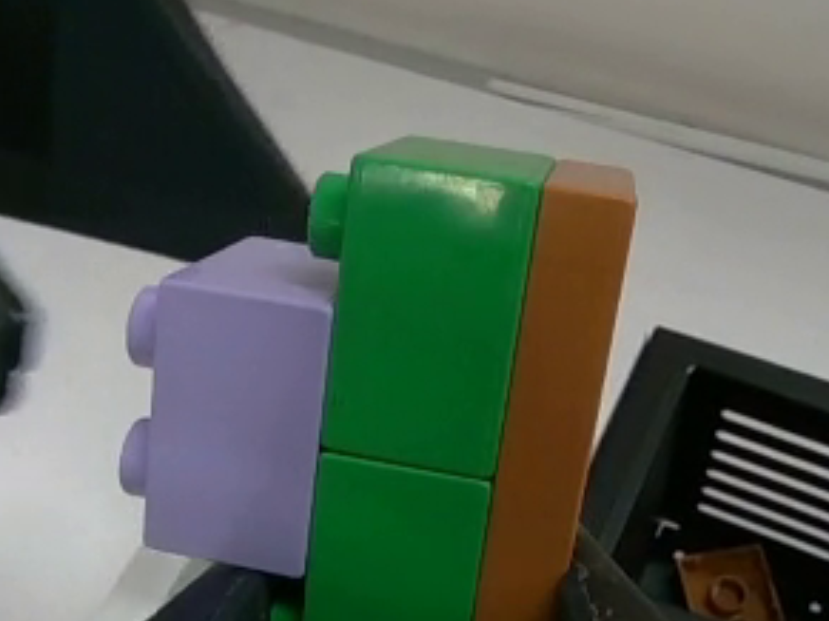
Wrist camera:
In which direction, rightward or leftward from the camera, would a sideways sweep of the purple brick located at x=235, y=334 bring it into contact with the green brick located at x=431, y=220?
rightward

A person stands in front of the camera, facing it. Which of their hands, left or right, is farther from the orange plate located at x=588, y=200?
right

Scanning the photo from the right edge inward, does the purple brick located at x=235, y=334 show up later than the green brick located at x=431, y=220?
yes

